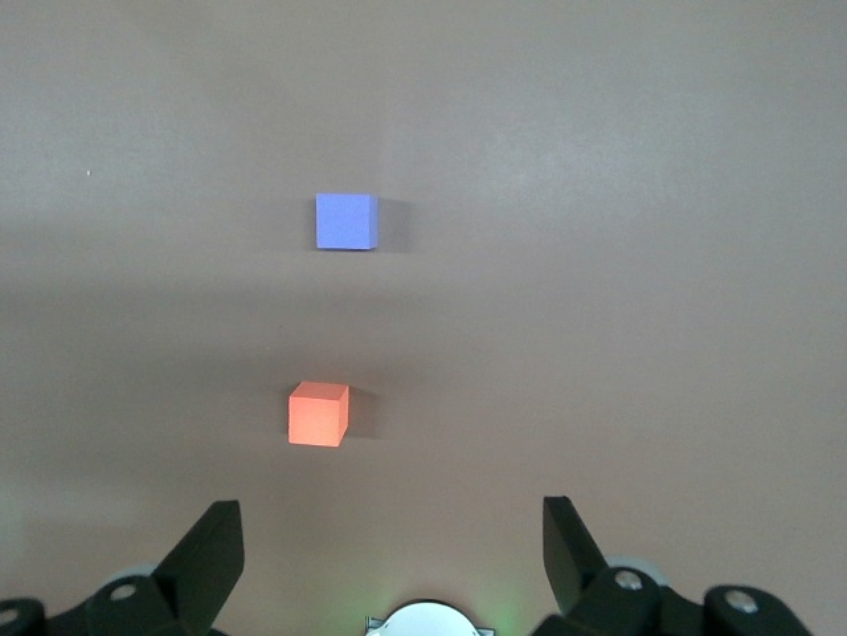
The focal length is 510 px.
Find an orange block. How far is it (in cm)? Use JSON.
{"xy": [319, 404], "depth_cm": 61.6}
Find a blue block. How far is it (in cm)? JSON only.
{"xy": [348, 217], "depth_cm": 56.6}
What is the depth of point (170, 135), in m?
0.618
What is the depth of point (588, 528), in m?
0.684
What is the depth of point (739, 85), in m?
0.563
